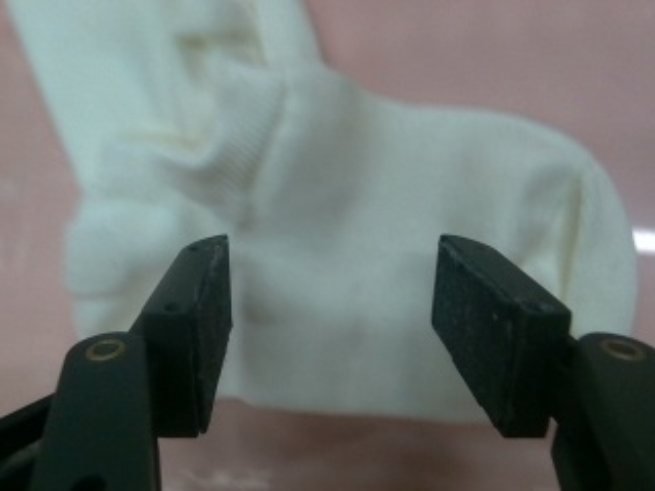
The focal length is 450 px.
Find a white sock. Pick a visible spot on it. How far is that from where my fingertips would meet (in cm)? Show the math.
Where the fingertips would meet: at (332, 271), depth ≈ 11.2 cm
White sock: at (228, 140), depth ≈ 10.0 cm
Ahead = object depth - fingertip depth = 10.0 - 11.2 = -1.2 cm
Right of the fingertips ≈ -2.5 cm
Down from the fingertips ≈ -3.0 cm
Distance = sqrt(ahead^2 + right^2 + down^2) = sqrt((-1.2)^2 + (-2.5)^2 + (-3.0)^2) = 4.1 cm
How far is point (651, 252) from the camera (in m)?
0.11
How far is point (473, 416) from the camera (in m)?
0.11
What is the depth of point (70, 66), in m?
0.12
